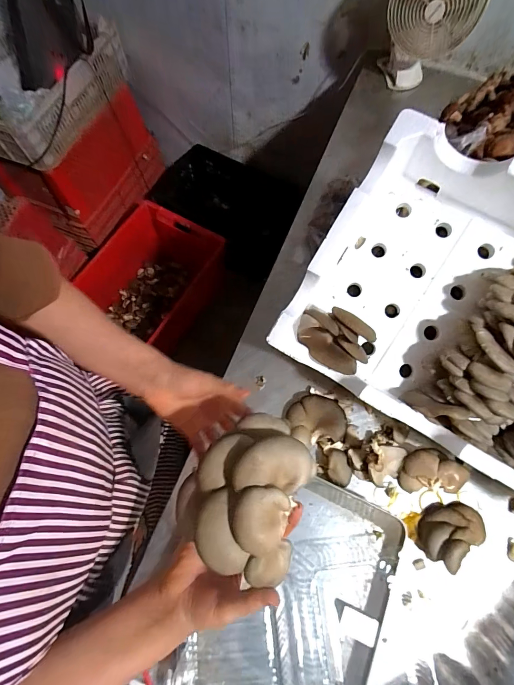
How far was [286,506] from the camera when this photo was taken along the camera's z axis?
0.320 m

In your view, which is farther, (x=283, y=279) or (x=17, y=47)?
(x=17, y=47)

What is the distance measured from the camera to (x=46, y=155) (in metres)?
1.079

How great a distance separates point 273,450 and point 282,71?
4.355 ft

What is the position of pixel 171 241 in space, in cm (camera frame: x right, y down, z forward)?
(-35.3, -41.8, 139.1)

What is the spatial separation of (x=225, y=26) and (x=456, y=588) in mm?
1589

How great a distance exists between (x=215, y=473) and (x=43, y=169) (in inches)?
48.62

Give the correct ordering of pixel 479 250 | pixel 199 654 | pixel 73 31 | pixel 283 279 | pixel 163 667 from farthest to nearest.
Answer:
pixel 73 31 → pixel 283 279 → pixel 479 250 → pixel 163 667 → pixel 199 654

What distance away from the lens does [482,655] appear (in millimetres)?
545

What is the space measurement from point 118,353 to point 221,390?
5.42 inches

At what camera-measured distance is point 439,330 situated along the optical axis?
0.639 metres

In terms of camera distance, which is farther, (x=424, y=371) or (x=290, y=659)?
(x=424, y=371)

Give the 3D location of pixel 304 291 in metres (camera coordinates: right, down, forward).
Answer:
(0.084, -0.090, 0.593)

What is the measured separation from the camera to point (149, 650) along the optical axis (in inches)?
13.24

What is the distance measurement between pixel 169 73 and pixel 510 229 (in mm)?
1341

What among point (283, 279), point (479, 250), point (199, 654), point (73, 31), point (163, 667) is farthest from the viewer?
point (73, 31)

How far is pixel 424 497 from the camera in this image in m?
0.618

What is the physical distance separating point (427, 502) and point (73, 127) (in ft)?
4.731

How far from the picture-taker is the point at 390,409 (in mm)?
536

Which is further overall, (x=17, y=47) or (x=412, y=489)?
(x=17, y=47)

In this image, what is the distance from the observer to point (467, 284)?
62.8 centimetres

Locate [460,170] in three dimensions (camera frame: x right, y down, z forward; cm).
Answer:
(32.7, -27.5, 53.9)

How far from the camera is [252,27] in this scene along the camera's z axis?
106.4 cm
